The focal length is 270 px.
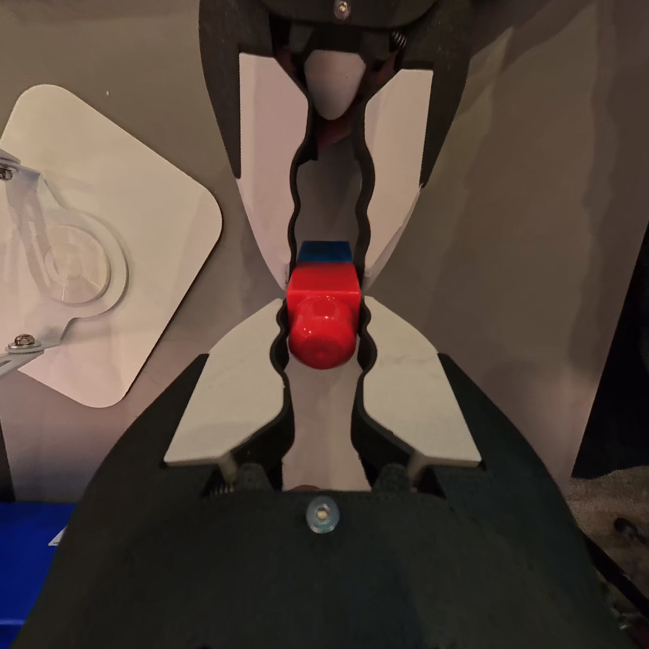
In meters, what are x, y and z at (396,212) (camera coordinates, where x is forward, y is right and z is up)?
(0.124, 0.033, 0.051)

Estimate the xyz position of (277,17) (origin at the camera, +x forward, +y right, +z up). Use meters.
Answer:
(0.099, -0.017, 0.111)

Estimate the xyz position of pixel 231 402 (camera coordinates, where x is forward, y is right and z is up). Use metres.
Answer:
(0.075, -0.025, -0.021)

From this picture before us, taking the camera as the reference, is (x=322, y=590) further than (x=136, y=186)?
No

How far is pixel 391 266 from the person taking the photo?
23.8 cm

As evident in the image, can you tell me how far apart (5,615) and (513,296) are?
1.462 feet

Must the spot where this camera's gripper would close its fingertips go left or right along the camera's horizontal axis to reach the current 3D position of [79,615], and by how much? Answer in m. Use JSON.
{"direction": "left", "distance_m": 0.034}

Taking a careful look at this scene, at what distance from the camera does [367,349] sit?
0.321 feet

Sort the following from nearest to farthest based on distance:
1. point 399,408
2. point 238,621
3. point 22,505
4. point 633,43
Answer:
point 238,621, point 399,408, point 633,43, point 22,505

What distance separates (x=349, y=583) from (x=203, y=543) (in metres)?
0.024

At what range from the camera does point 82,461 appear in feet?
0.885

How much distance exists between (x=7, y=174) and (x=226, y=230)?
150mm

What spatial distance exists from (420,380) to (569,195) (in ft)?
0.862

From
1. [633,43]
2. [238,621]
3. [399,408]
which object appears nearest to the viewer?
[238,621]

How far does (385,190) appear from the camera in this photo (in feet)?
0.393

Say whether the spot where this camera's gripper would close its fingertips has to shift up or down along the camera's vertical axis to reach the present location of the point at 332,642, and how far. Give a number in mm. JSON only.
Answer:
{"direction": "down", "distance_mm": 53}

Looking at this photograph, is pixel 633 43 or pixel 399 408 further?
pixel 633 43

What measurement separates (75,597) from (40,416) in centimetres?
31.9

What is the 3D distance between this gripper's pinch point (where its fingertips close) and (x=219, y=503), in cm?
10.4

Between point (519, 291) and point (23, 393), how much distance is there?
465 millimetres

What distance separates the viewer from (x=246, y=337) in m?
0.100

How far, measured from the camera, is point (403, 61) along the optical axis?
10.2 cm

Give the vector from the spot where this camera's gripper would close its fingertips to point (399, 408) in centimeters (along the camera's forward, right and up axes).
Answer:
(-6.9, 2.0, -3.3)

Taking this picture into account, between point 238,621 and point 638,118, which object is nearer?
point 238,621

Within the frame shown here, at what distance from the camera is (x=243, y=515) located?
49 millimetres

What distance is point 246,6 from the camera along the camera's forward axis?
93 millimetres

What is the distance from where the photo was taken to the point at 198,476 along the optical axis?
5.8 centimetres
